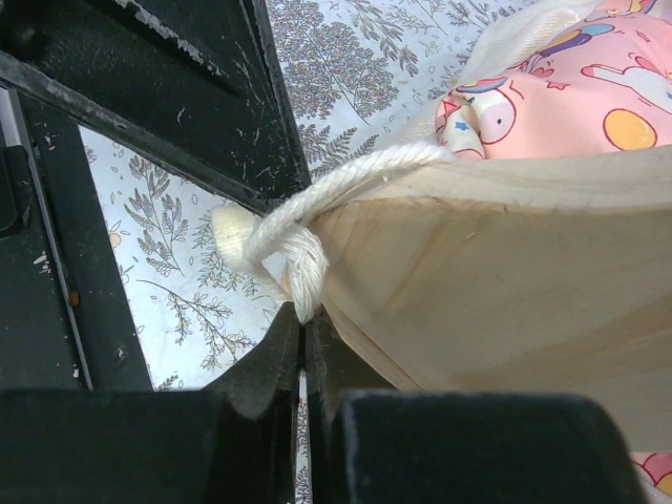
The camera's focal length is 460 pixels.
In this picture, how far from the camera is the surface at (579, 341)?

Approx. 0.085 metres

In this picture, how far from the camera is the surface at (254, 58)?

Approx. 0.107 metres

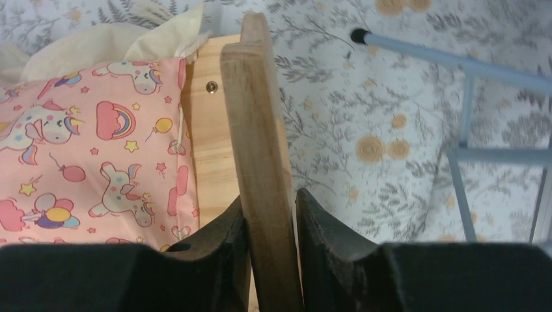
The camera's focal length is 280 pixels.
In this picture, how far from the camera is the surface at (356, 190)?

Approx. 0.399 metres

In this picture, how far from the camera is the surface at (373, 182)?

Approx. 0.398 metres

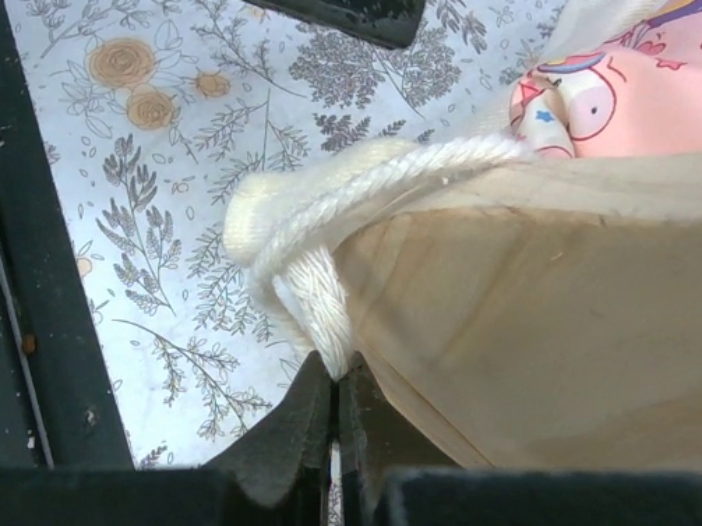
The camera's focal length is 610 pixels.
In this picture, how far from the camera is the surface at (649, 177)?

Approx. 0.078 metres

In this picture, how far from the camera is the surface at (443, 322)?

Approx. 0.121 metres

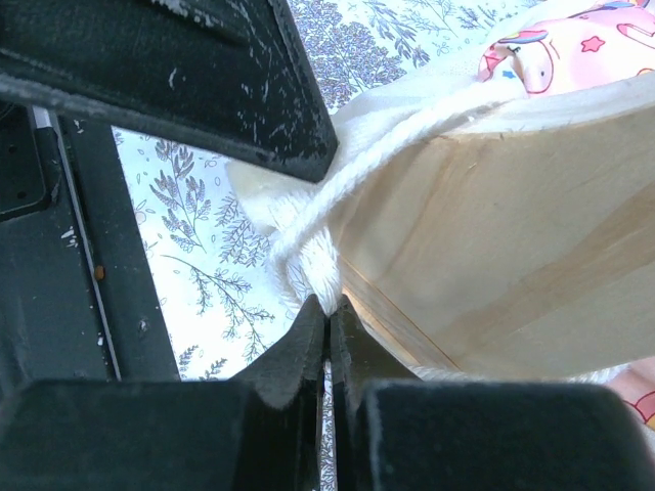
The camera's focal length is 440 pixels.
In this picture, how far from the camera is the surface at (533, 191)?

Approx. 0.085 metres

In this picture, how far from the camera is the surface at (579, 341)?

Approx. 0.101 metres

